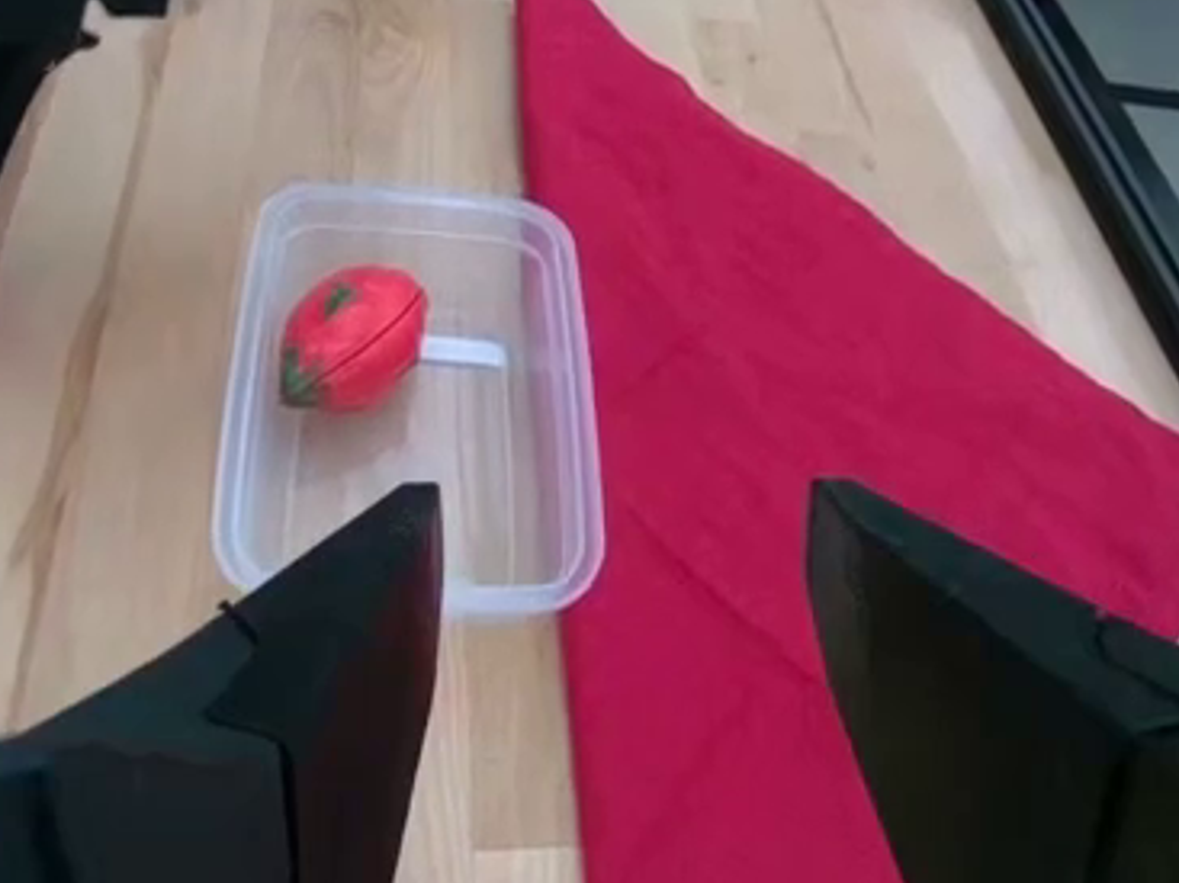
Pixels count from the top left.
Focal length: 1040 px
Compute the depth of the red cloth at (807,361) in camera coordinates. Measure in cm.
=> 45.6 cm, roughly.
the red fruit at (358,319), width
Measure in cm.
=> Somewhere near 5.0 cm.
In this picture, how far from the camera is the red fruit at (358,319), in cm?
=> It's roughly 37.0 cm from the lens.
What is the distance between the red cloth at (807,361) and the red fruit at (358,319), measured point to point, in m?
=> roughly 0.203 m
